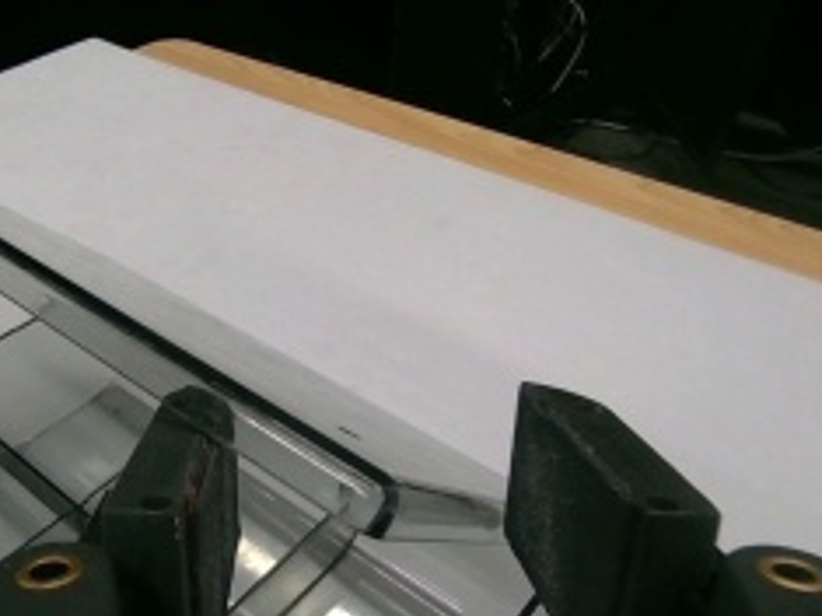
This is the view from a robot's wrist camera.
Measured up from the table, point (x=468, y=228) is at 0.0 cm.
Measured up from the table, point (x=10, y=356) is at 3.8 cm.
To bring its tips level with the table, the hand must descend 11.1 cm.
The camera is 19.6 cm above the table.
